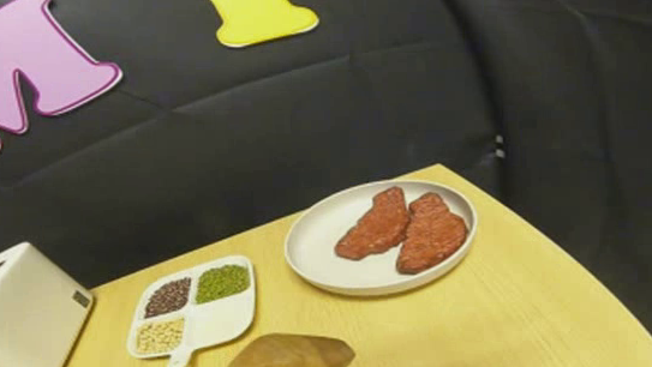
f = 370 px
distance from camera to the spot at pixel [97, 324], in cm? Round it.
37
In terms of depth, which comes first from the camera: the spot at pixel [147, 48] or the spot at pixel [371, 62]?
spot at pixel [147, 48]
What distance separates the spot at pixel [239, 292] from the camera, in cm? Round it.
33
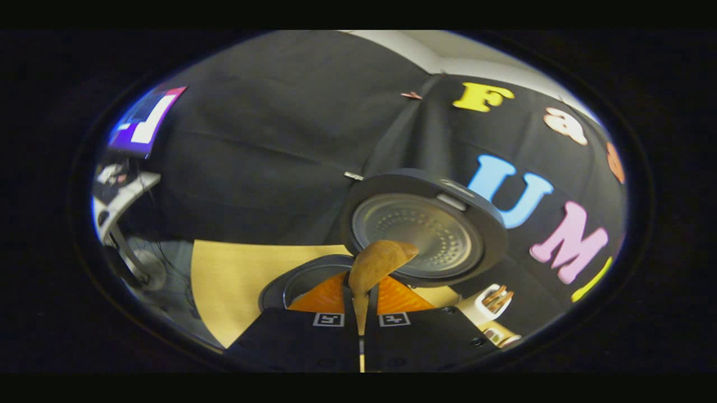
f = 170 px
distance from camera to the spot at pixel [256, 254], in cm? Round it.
41
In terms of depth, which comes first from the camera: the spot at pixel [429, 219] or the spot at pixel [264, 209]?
spot at pixel [429, 219]
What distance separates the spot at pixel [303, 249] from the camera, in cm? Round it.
54
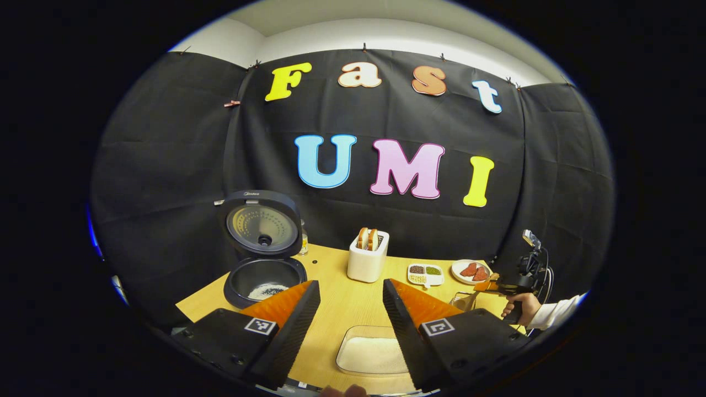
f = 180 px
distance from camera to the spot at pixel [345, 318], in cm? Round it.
42
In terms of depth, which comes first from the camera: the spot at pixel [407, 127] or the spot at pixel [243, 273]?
spot at pixel [243, 273]
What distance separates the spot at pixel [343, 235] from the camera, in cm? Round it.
95
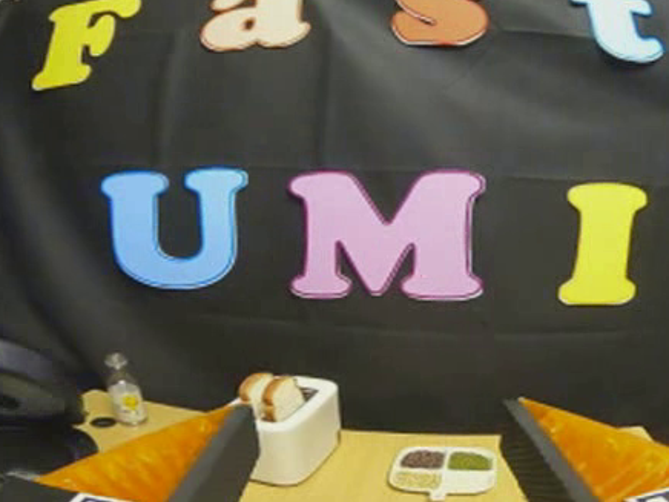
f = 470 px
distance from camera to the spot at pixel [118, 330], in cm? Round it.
98
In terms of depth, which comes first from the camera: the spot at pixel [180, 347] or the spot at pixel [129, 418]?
spot at pixel [129, 418]
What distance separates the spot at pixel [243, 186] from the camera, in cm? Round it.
87
